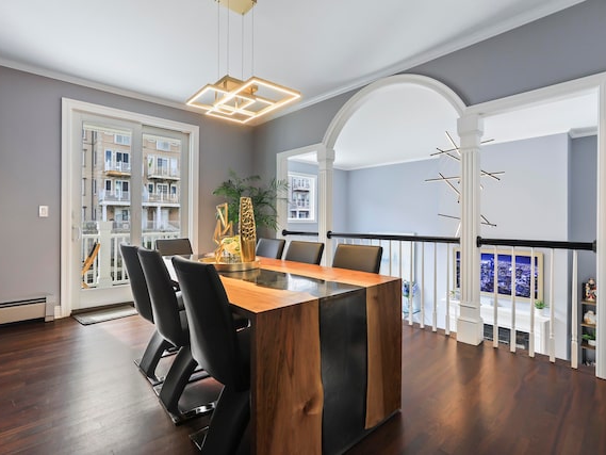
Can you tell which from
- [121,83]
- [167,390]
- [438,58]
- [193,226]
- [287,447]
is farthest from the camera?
[193,226]

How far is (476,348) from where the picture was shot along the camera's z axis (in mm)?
2859

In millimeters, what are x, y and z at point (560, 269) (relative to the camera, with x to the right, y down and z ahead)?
(4101, 662, 5403)

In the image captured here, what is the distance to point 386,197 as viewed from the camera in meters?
8.32

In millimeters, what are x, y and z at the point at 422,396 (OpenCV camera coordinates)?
(733, 1045, 2061)

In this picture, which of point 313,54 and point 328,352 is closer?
point 328,352

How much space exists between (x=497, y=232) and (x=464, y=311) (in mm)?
4096

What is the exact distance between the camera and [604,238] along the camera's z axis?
228cm

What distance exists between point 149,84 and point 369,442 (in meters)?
4.01

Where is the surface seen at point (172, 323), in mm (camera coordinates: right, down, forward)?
(-709, 517, 1753)

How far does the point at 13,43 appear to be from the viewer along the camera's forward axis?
2828 mm

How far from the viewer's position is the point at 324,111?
13.6 feet

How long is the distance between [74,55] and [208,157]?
75.4 inches

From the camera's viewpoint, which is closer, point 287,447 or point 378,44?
point 287,447

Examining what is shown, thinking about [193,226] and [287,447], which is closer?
[287,447]

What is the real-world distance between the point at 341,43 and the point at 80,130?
2.99 m

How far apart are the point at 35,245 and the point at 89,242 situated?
0.60 metres

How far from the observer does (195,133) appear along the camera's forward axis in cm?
454

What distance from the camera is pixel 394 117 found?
4.85 meters

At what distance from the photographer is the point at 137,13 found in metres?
2.45

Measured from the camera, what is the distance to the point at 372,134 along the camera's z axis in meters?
5.75

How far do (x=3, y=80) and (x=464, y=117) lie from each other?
14.4 ft

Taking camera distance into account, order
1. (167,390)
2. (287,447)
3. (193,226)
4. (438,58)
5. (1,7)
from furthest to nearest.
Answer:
1. (193,226)
2. (438,58)
3. (1,7)
4. (167,390)
5. (287,447)
